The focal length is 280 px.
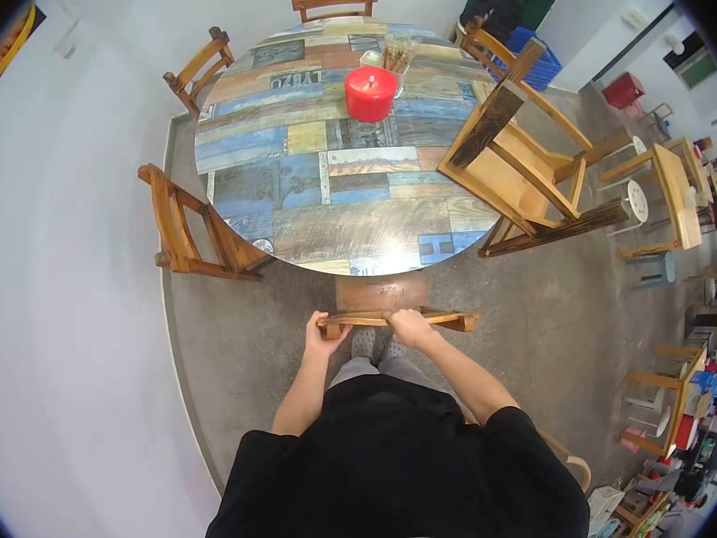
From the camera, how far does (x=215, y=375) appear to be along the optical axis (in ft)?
4.564

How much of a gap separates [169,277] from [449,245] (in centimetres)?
157.6

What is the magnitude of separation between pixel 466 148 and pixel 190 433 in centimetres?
190.1

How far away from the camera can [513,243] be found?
95.9cm

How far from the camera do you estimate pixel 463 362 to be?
473 mm

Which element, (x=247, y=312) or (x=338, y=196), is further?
(x=247, y=312)

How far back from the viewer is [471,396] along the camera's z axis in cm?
42.2

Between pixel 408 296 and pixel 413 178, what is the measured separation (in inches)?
19.57

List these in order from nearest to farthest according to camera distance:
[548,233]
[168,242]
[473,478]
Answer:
[473,478] → [168,242] → [548,233]

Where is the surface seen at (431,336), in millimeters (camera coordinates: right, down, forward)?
(159, 145, 572)

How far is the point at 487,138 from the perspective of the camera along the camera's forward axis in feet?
1.842

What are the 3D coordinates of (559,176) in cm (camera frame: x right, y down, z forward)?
(80.5, -37.8, 84.8)

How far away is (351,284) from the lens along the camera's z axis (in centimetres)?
102.8

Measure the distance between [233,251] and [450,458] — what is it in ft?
3.408

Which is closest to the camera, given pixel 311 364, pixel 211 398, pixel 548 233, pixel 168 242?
pixel 311 364

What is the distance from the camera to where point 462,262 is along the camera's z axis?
152.8 cm

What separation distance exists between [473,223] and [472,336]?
2.962ft

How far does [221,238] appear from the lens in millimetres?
1056

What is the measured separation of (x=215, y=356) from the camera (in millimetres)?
1374

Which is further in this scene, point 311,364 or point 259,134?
point 259,134

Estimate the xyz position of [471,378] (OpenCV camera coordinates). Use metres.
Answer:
(0.206, 0.195, 0.445)

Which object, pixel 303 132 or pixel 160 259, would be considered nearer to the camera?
pixel 160 259

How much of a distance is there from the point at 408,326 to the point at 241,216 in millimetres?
558
